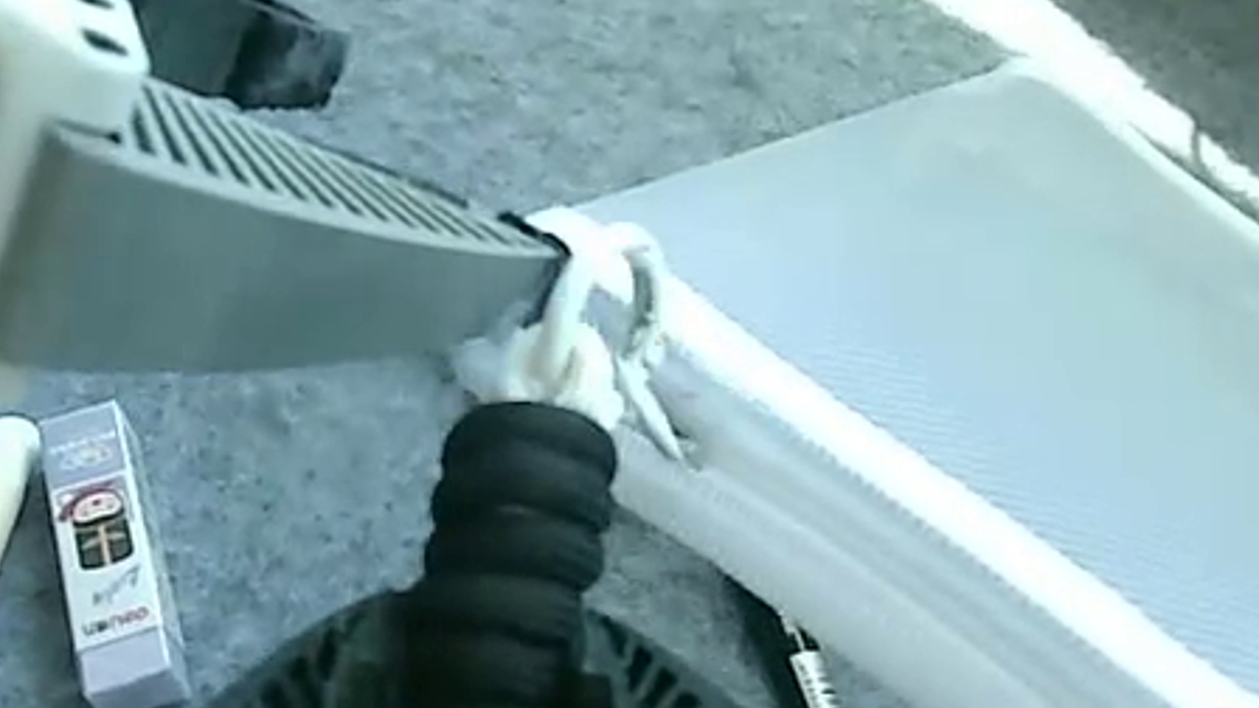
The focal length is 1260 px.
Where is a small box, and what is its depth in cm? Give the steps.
Pixel: (105, 529)
Endpoints: (63, 571), (157, 552)
Size in the image = √((157 - 63)² + (571 - 552)²) = 96 px
Real size ≈ 1.7 cm
Distance from the camera = focal length · real size / size in the image = 1260 · 1.7 / 96 = 22.3 cm
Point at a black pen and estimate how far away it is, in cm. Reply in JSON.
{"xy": [791, 658], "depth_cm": 24.2}
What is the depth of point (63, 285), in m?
0.105
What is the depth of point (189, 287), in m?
0.112
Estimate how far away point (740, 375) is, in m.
0.173
